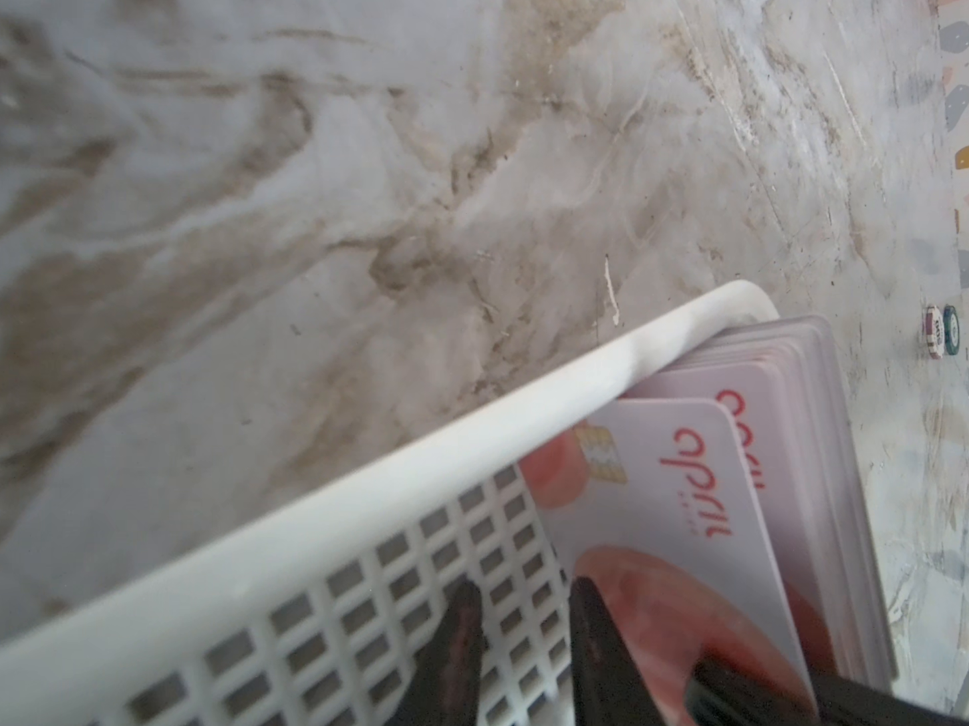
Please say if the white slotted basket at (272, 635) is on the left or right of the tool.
left
